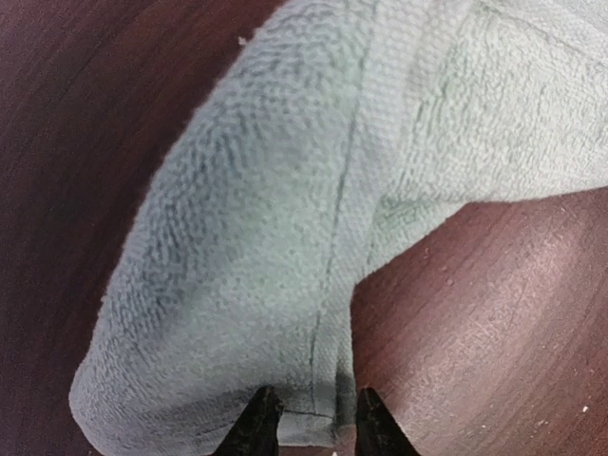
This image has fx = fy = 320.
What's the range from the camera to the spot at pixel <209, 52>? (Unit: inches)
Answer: about 4.1 in
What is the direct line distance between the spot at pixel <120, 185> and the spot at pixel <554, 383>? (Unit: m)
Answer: about 0.192 m
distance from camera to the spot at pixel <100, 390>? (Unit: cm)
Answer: about 7.8 cm
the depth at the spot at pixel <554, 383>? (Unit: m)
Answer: about 0.097 m
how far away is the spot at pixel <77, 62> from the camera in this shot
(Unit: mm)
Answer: about 107 mm
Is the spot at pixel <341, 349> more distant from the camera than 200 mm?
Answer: no
